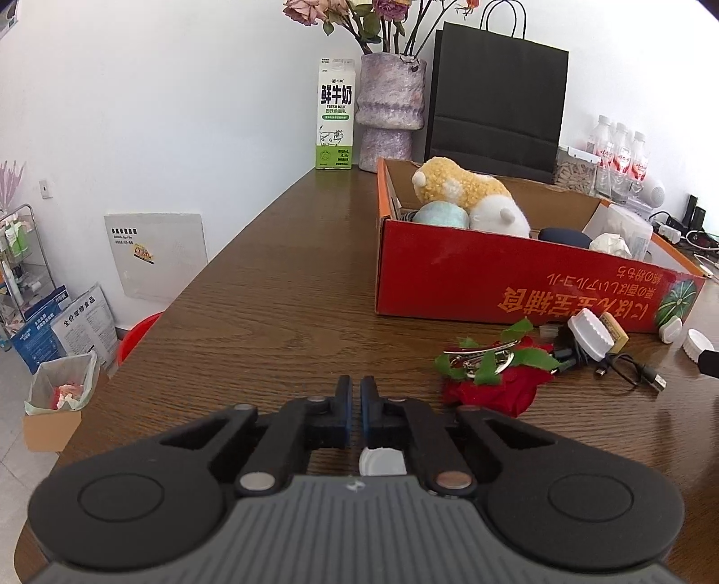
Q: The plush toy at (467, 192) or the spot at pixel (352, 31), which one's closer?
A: The plush toy at (467, 192)
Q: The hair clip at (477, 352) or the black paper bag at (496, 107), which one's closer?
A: The hair clip
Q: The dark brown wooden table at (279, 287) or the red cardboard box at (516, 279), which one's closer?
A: The red cardboard box
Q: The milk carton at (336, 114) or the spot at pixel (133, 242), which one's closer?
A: The milk carton at (336, 114)
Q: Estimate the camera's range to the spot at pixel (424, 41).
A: Around 51.7 cm
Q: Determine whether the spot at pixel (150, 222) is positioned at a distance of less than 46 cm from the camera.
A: No
